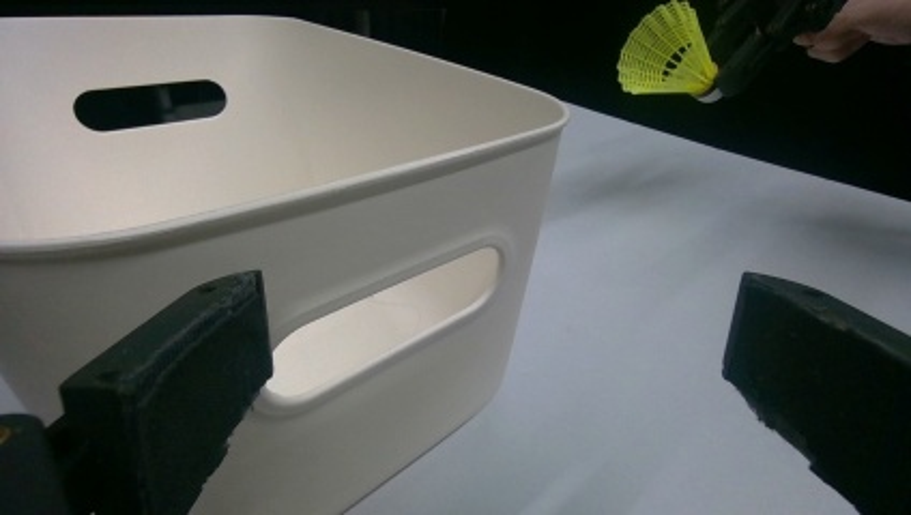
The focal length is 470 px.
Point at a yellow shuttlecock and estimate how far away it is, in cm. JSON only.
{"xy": [664, 65], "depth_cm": 32.8}
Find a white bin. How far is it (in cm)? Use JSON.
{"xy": [359, 181], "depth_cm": 11.3}
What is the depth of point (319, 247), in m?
0.114
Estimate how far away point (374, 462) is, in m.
0.180
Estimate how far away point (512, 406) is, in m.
0.239
